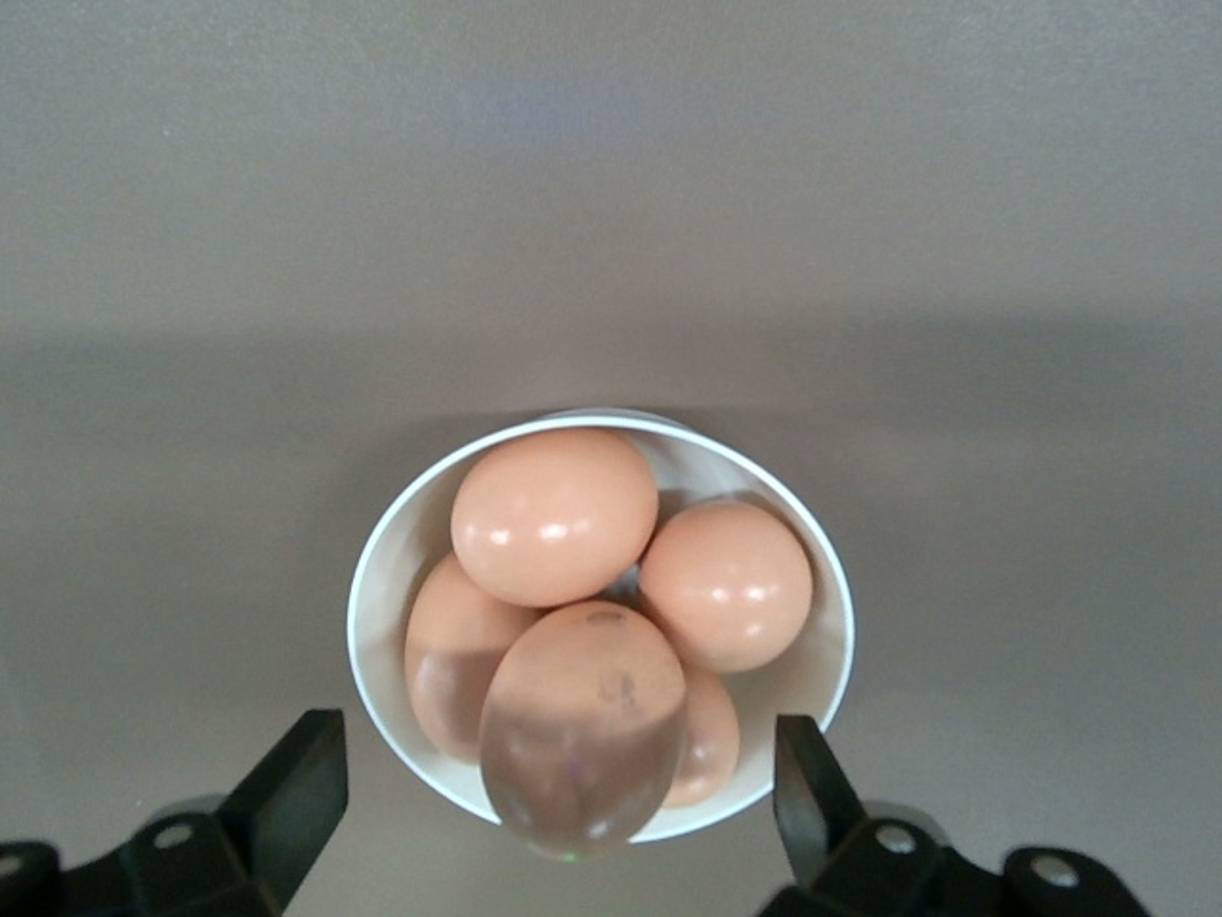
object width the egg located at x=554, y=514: 4.7 centimeters
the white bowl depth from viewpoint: 18.3 centimeters
